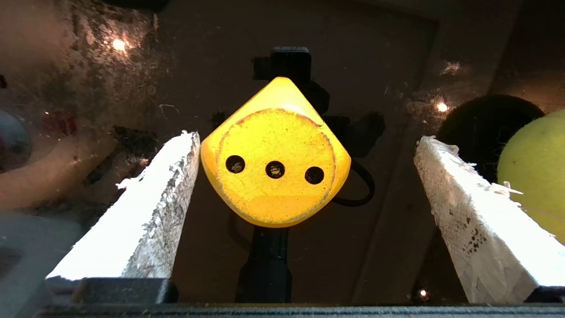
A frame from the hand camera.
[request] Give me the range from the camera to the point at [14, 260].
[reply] approx. 15.9 cm
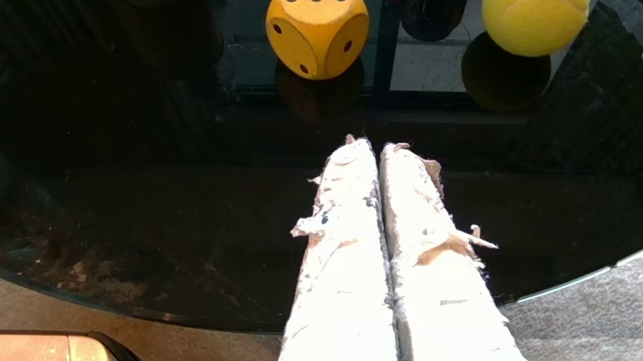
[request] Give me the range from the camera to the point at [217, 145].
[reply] approx. 31.3 cm
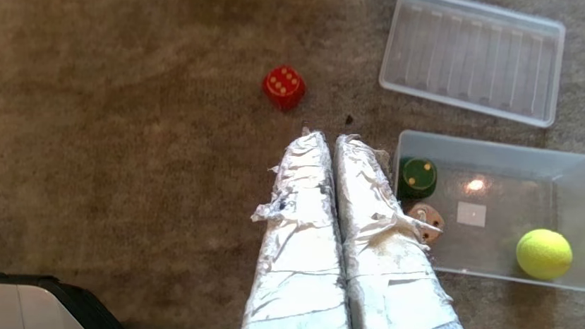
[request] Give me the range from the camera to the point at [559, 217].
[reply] approx. 65.8 cm
